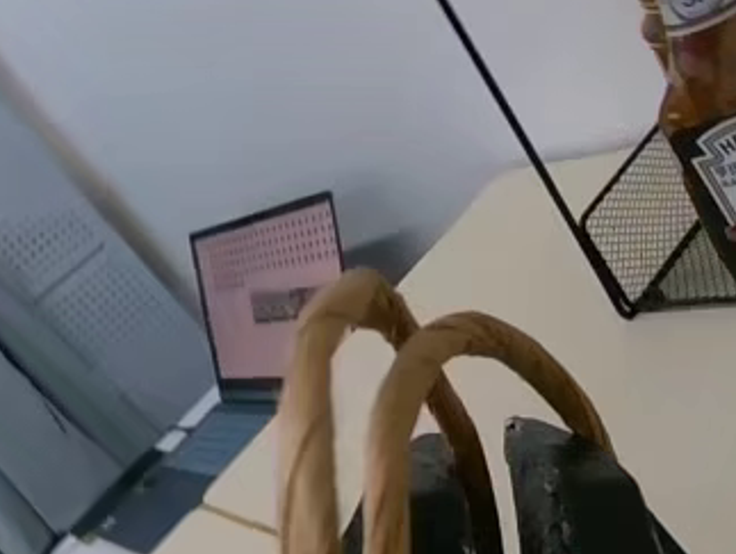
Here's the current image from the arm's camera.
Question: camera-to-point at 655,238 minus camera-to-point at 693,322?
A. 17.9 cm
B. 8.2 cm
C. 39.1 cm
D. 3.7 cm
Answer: B.

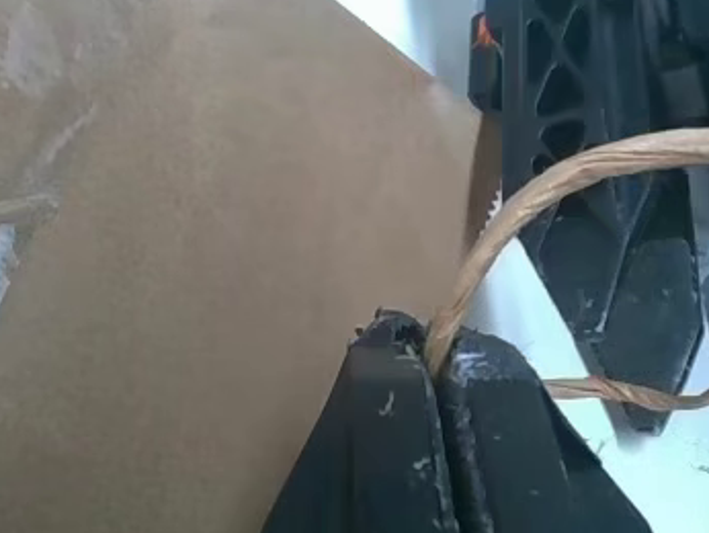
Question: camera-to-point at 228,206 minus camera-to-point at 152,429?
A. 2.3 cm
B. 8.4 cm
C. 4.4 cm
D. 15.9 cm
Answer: A.

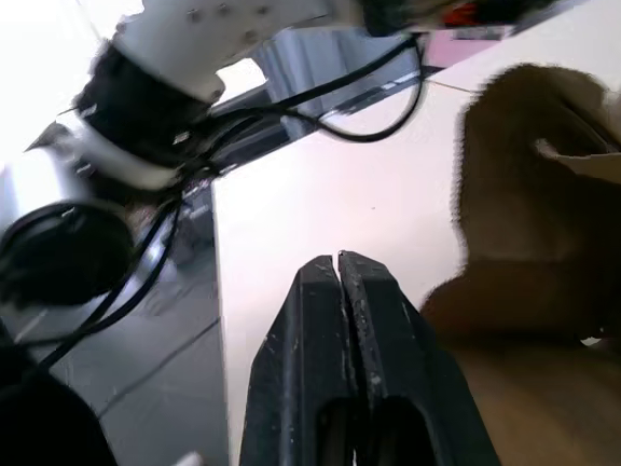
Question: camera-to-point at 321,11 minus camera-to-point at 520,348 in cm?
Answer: -2.8 cm.

